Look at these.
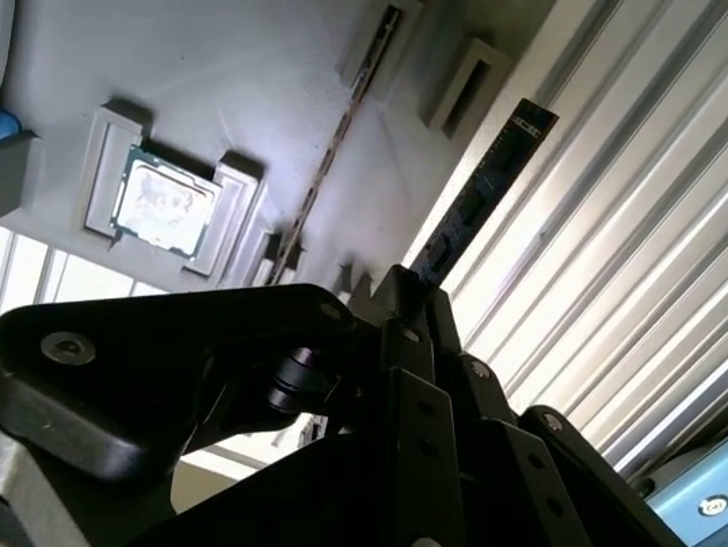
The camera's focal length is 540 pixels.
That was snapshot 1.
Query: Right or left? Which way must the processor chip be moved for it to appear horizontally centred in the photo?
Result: Right.
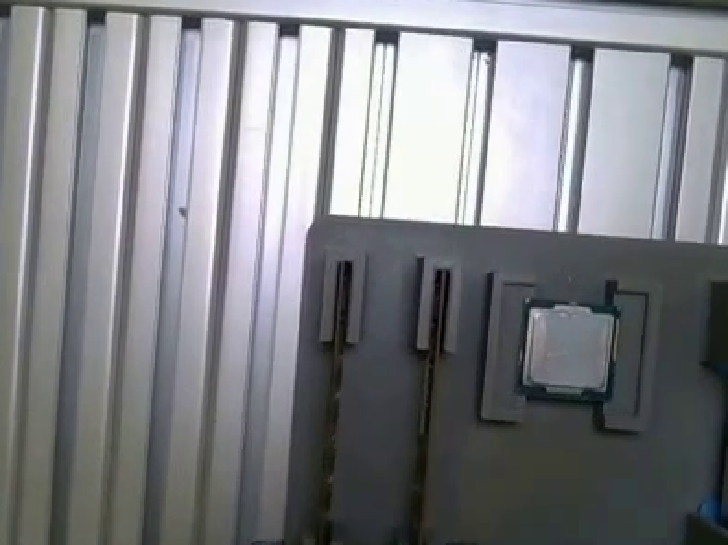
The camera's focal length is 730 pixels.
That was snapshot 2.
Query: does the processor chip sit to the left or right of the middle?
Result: Right.
